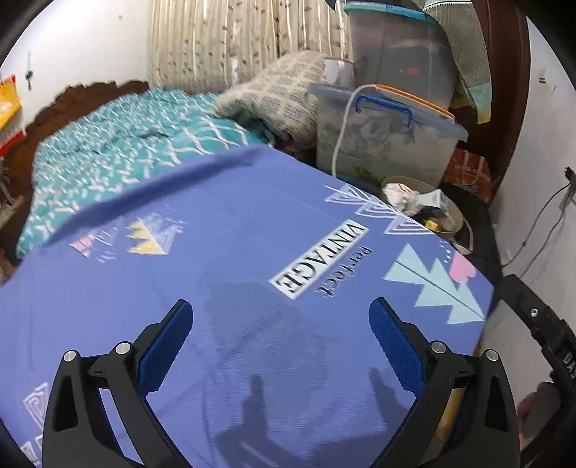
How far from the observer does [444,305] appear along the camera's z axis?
213mm

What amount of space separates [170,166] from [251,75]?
45.85 inches

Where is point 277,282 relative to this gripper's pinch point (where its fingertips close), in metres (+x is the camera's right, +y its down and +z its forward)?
(-0.005, 0.012, 0.117)

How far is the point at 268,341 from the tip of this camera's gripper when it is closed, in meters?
0.090

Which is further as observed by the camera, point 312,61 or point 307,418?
point 312,61

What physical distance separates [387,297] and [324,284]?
0.255 ft

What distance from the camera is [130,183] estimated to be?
16.72 inches

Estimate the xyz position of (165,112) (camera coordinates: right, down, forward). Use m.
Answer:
(-0.772, -0.854, 1.128)

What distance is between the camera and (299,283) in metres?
0.246

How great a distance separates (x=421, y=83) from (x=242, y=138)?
0.586 meters

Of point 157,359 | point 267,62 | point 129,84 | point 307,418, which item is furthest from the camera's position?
point 129,84

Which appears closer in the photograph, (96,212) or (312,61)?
(96,212)

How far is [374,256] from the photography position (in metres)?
0.278

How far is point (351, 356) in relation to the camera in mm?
181

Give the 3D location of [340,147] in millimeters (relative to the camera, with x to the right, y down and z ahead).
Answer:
(171, -278, 598)

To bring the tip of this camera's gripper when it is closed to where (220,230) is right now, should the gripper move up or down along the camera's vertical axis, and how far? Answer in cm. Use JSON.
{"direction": "up", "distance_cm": 5.1}

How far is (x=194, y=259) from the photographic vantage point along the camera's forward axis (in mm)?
276

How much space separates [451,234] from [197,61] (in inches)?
76.36

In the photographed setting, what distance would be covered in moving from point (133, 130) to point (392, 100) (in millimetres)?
1202

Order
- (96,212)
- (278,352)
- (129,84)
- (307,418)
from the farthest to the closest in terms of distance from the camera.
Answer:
1. (129,84)
2. (96,212)
3. (278,352)
4. (307,418)

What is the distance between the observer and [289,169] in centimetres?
47.8

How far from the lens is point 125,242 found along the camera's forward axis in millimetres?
303

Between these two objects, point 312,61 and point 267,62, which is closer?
point 312,61

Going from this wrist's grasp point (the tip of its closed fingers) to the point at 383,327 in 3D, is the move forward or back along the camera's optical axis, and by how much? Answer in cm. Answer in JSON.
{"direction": "back", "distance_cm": 3.7}

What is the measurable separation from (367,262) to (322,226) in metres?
0.088

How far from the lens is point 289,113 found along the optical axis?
0.594 metres

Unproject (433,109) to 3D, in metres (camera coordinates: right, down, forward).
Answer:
(0.377, -0.330, 0.381)
